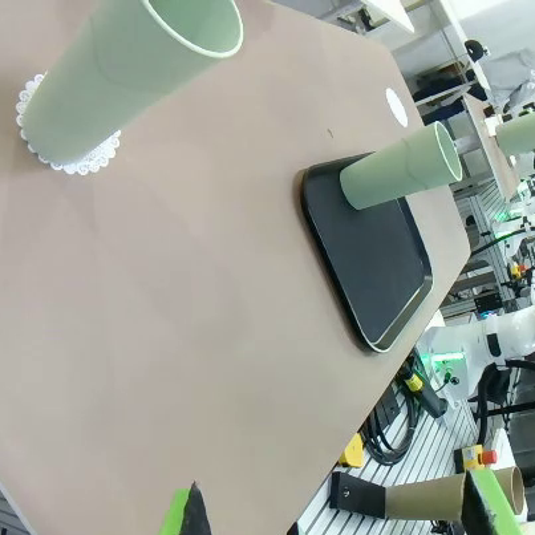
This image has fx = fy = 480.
<question>the depth at the pale green cup at <421, 162> in centimetres?</question>
<answer>About 58.3 centimeters.</answer>
<question>How broad is the pale green cup at <421, 162> in centimetres?</question>
<answer>About 6.7 centimeters.</answer>
<question>What's the distance from my viewpoint to the black tray in centimetres?</question>
<answer>About 70.8 centimeters.</answer>
